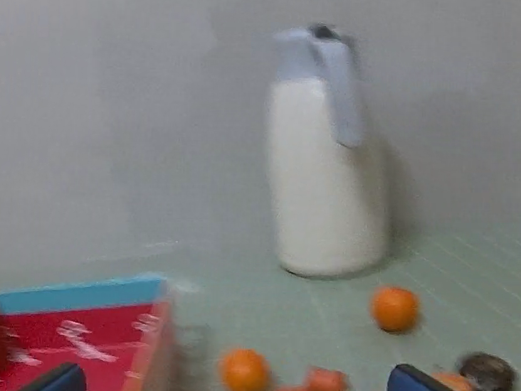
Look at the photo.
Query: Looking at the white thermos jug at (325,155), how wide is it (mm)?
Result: Just about 119 millimeters.
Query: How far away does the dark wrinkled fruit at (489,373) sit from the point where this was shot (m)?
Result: The depth is 0.239 meters.
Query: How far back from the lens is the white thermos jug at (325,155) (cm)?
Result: The camera is 45.3 centimeters from the white thermos jug at (325,155).
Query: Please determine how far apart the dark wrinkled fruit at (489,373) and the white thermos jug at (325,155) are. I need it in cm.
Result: roughly 27.8 centimeters
